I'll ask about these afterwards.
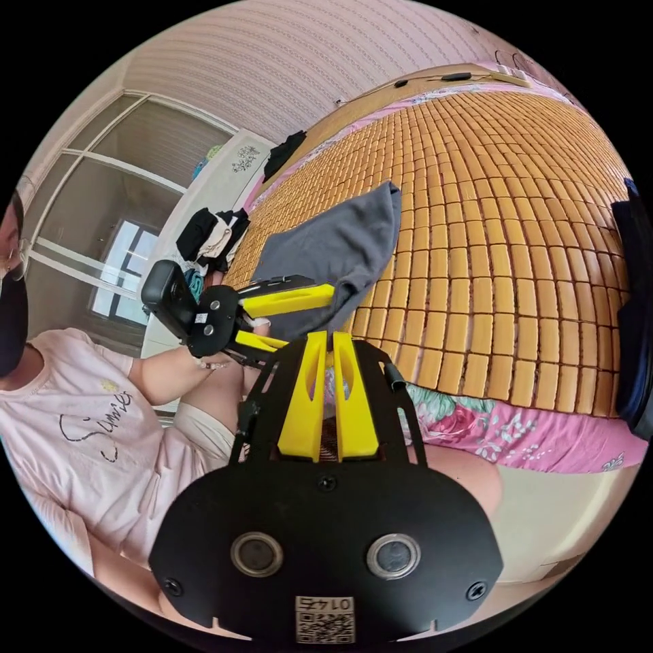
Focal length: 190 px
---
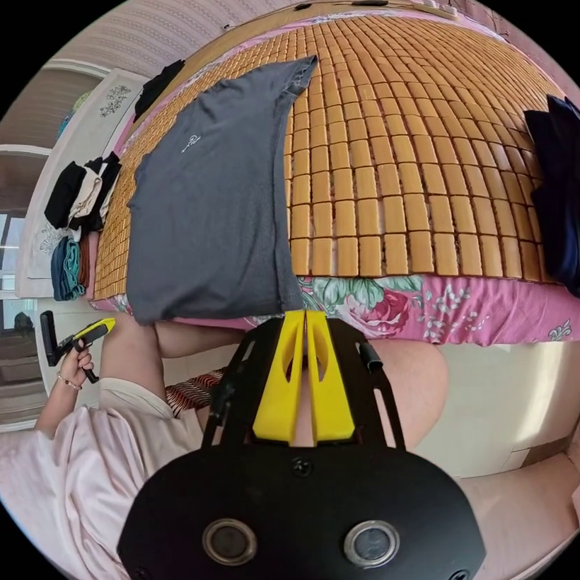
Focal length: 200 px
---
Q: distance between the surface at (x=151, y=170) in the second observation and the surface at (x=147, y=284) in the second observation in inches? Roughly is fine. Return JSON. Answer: {"estimate_in": 14}
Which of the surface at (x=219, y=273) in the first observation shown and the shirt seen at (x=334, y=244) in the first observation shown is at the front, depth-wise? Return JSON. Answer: {"estimate": "shirt seen at (x=334, y=244) in the first observation shown"}
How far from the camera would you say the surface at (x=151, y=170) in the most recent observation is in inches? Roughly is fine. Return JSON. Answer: {"estimate_in": 17}
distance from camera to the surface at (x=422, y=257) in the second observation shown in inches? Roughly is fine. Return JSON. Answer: {"estimate_in": 6}
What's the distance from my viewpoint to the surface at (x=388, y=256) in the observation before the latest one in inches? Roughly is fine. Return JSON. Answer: {"estimate_in": 10}
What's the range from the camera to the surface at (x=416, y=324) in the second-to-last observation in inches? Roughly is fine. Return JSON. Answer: {"estimate_in": 8}
